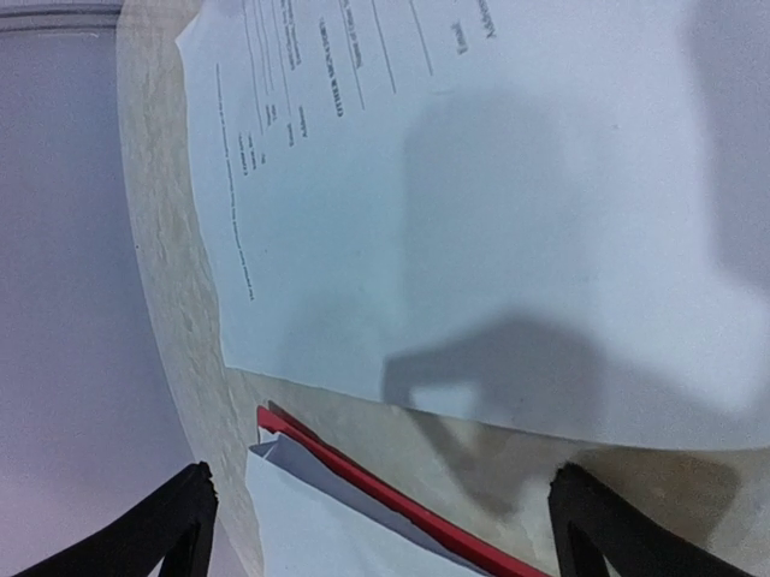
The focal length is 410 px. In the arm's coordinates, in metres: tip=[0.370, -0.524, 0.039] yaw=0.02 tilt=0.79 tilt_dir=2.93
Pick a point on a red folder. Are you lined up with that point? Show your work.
Red folder: pixel (487, 558)
Going straight down, the gripper lands at: (462, 436)
Offset right in the image ≈ 0.018 m
Offset up in the image ≈ -0.046 m
Image right, in the arm's axes = (cos(yaw), sin(yaw)) = (cos(0.02), sin(0.02)) = (1.000, 0.020)
Image up, in the arm's axes = (-sin(yaw), cos(yaw)) = (-0.020, 1.000)
Move = offset right · image right + offset up · image up = 0.018 · (1.000, 0.020) + (-0.046) · (-0.020, 1.000) = (0.019, -0.046) m
New position = tip + move = (0.370, -0.524) + (0.019, -0.046) = (0.389, -0.570) m
Distance to move = √(0.019² + (-0.046)²) = 0.050 m
Lined up (within 0.02 m)? 0.050 ≥ 0.02, so no
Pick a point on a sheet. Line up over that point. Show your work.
Sheet: pixel (466, 216)
Going straight down, the gripper lands at: (462, 436)
Offset right in the image ≈ -0.004 m
Offset up in the image ≈ 0.065 m
Image right, in the arm's axes = (cos(yaw), sin(yaw)) = (cos(0.02), sin(0.02)) = (1.000, 0.020)
Image up, in the arm's axes = (-sin(yaw), cos(yaw)) = (-0.020, 1.000)
Move = offset right · image right + offset up · image up = -0.004 · (1.000, 0.020) + 0.065 · (-0.020, 1.000) = (-0.005, 0.065) m
New position = tip + move = (0.370, -0.524) + (-0.005, 0.065) = (0.365, -0.459) m
Distance to move = √((-0.005)² + 0.065²) = 0.065 m
Lined up already (within 0.02 m)? 0.065 ≥ 0.02, so no
